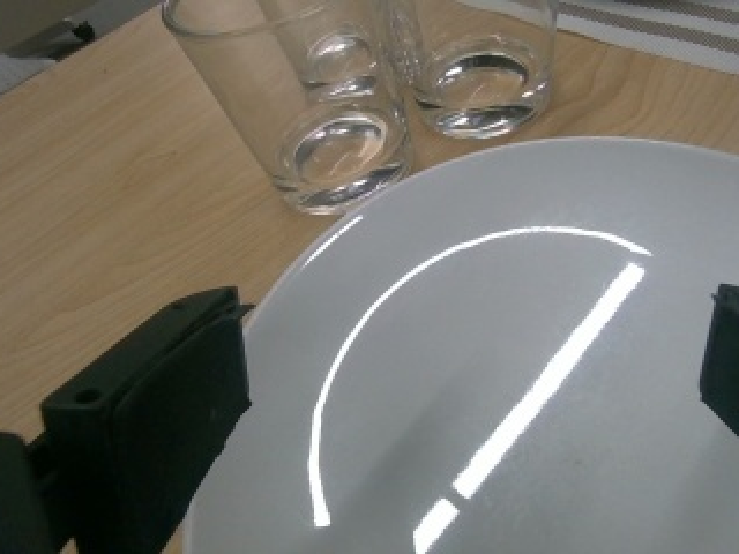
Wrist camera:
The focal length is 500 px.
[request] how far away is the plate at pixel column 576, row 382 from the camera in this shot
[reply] 14 cm
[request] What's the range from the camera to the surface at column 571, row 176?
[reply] 17 cm
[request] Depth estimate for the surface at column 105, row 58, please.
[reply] 37 cm
